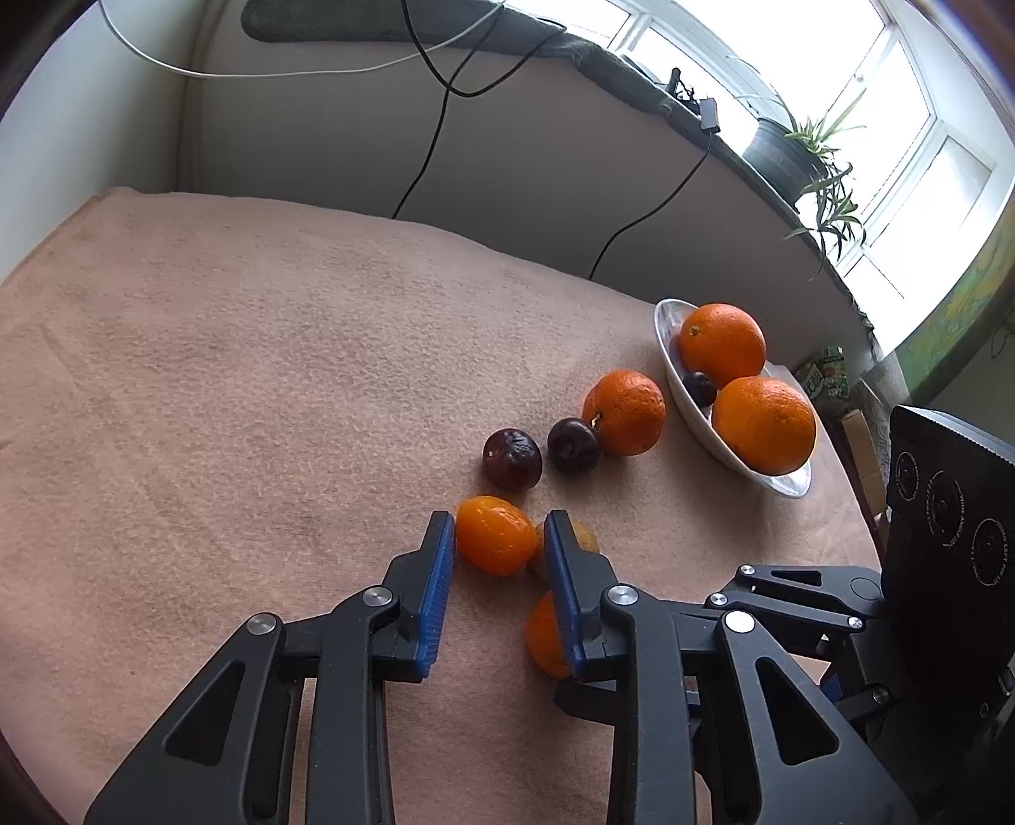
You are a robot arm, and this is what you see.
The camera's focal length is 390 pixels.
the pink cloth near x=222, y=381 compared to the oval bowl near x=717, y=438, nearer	pink cloth
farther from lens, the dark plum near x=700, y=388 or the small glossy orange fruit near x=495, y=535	dark plum
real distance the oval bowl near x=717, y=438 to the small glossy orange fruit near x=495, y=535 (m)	0.140
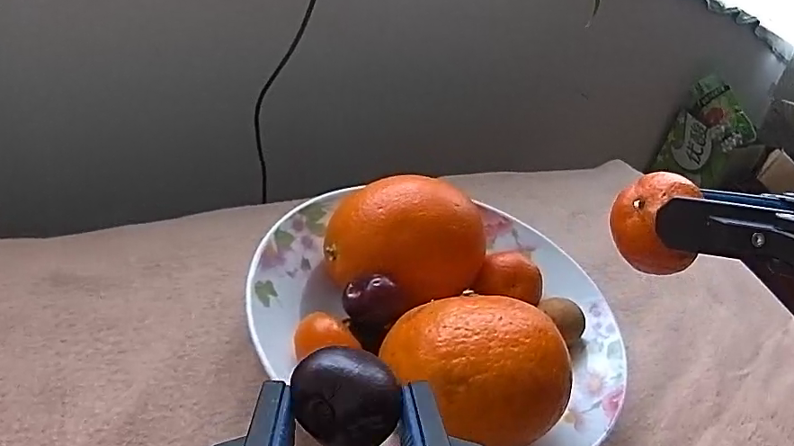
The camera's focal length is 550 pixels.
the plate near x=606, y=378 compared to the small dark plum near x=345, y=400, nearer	small dark plum
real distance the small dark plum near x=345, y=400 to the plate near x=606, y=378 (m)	0.169
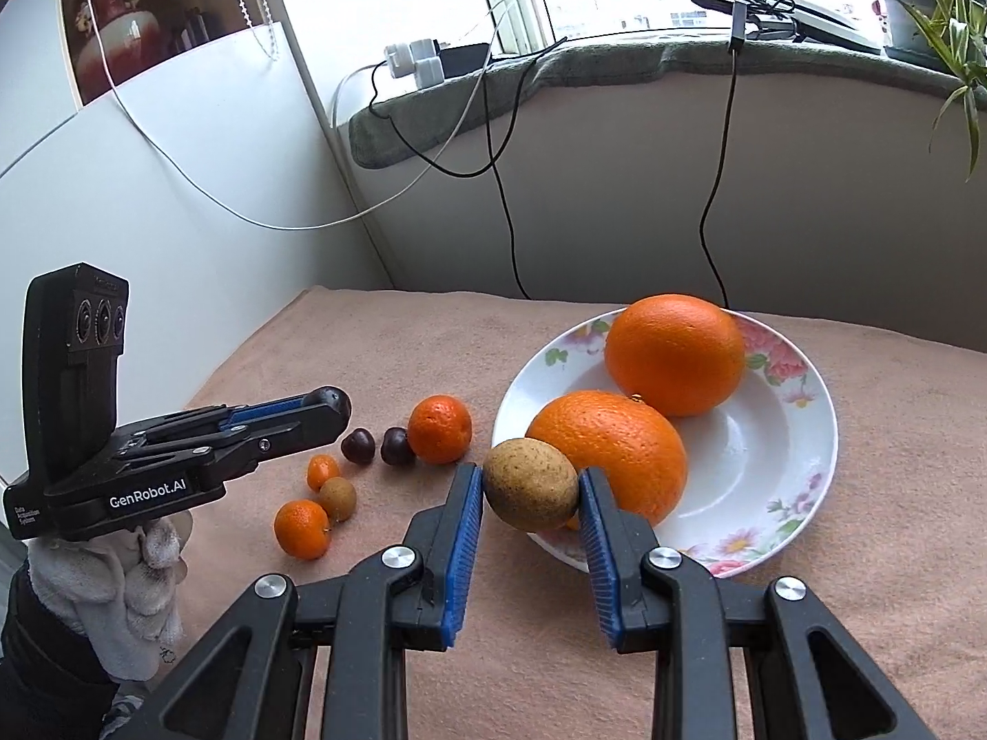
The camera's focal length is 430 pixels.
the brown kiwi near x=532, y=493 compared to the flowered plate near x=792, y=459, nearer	brown kiwi
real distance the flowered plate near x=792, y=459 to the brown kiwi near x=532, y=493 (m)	0.144
